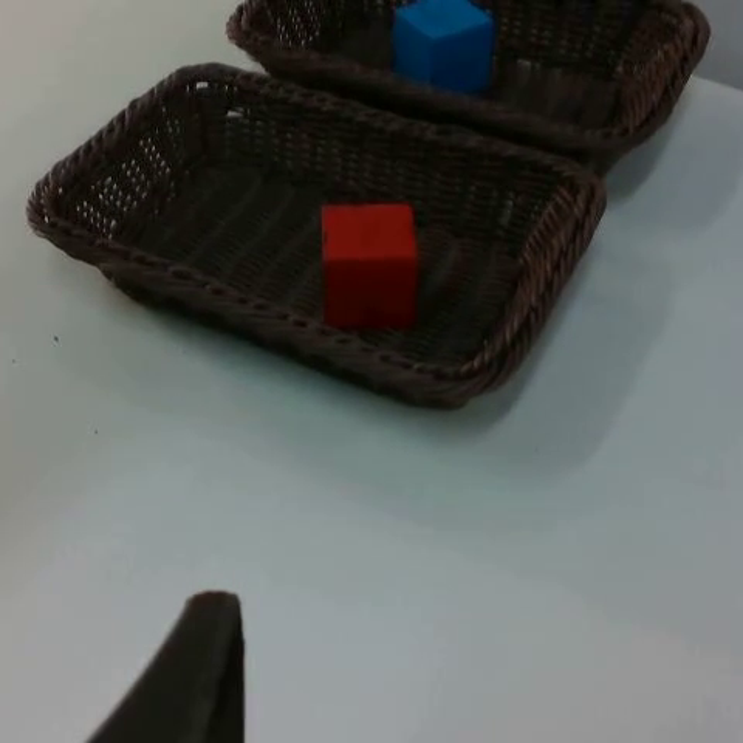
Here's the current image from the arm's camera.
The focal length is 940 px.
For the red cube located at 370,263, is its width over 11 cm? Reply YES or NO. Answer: NO
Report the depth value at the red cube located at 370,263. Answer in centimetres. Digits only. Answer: 49.2
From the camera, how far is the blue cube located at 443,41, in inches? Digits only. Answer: 24.5
